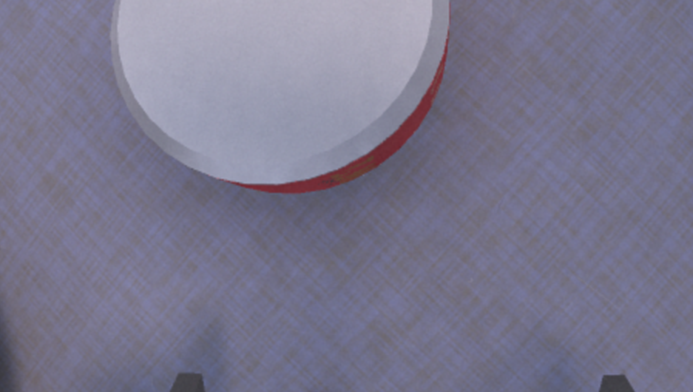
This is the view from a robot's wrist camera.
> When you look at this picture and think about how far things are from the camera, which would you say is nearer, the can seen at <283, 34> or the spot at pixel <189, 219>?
the can seen at <283, 34>
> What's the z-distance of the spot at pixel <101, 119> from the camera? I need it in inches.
7.5 inches
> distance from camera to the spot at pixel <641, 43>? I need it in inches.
6.8 inches
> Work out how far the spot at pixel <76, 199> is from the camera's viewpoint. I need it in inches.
7.5 inches
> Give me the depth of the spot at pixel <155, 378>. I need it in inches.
7.2 inches
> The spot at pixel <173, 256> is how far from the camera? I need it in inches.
7.3 inches
